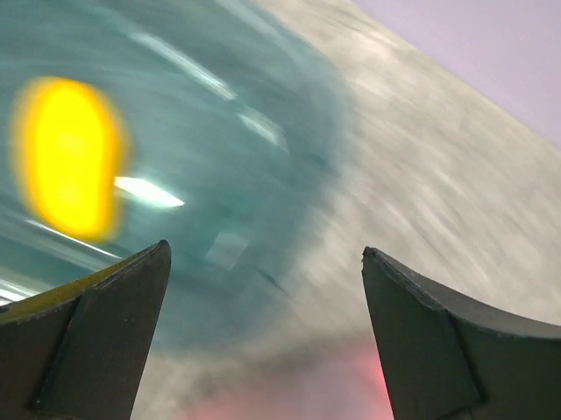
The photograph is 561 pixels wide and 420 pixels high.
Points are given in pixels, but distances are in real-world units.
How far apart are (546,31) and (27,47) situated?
0.472 meters

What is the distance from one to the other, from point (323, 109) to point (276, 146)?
6.8 cm

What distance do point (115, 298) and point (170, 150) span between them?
9.25 inches

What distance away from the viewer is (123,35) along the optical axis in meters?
0.303

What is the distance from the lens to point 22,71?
27.9cm

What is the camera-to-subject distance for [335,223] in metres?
0.367

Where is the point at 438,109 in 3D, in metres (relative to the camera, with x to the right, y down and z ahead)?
(0.195, -0.126, 0.417)

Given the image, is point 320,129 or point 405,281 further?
point 320,129

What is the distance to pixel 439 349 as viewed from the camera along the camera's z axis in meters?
0.078

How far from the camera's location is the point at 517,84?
0.405 metres

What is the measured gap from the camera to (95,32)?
0.296 metres

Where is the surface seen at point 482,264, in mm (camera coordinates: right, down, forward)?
(258, 67, 432)

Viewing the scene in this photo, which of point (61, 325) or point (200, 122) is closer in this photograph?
point (61, 325)

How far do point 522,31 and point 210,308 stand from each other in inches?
16.17

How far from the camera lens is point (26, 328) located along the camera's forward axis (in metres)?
0.066

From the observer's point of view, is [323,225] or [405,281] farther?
[323,225]

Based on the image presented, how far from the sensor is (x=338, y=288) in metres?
0.365
